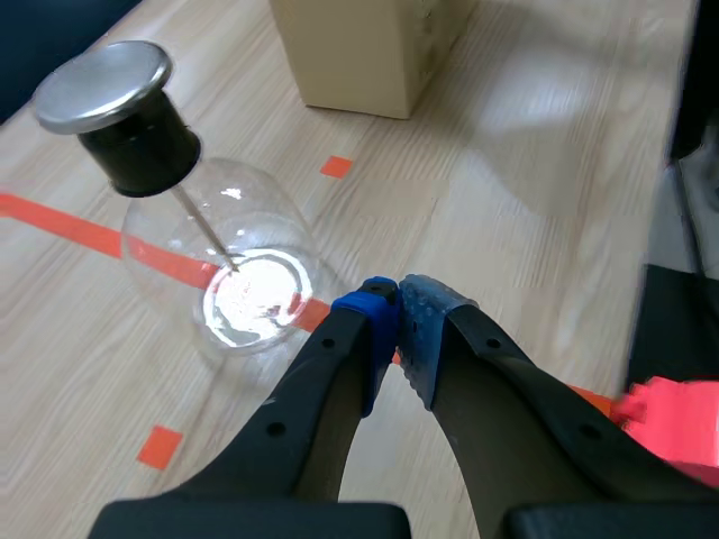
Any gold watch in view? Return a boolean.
False
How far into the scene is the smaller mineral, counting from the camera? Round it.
Smaller mineral not found.
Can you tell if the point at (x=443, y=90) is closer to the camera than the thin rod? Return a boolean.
False
